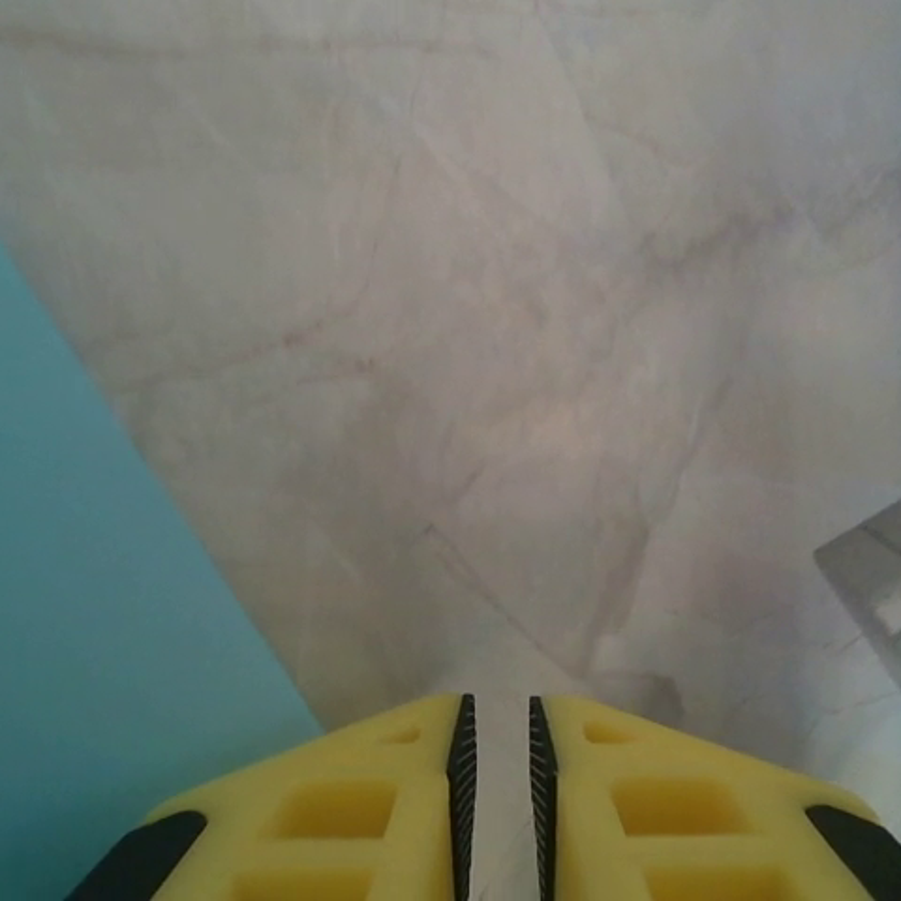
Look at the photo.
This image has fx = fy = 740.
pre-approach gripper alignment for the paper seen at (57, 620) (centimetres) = left 4.3, up 2.7
